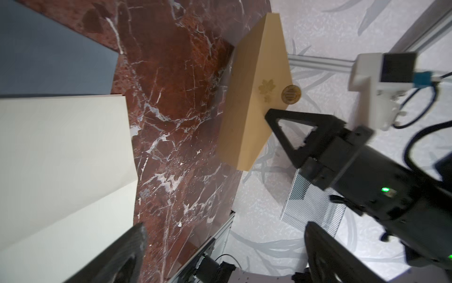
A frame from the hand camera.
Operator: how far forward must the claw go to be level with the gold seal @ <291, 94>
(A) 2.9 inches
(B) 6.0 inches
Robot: B
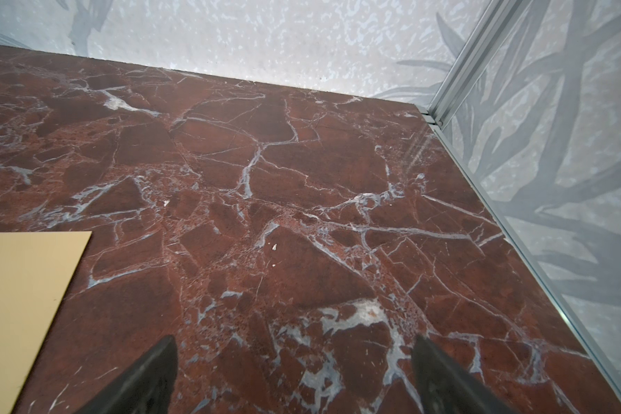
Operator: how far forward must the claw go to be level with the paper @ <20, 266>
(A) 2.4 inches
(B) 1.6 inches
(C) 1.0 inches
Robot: A
